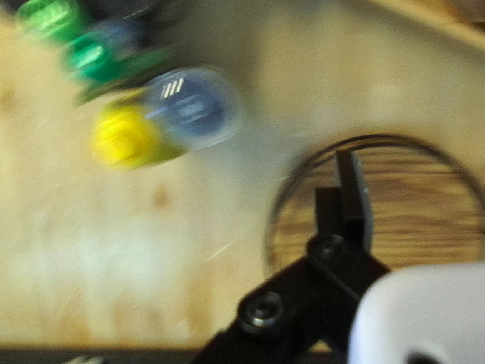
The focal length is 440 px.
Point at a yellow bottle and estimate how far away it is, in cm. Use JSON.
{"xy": [130, 145], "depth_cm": 29.8}
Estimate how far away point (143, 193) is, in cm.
46.4
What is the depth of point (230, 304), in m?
0.508
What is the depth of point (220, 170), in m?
0.461
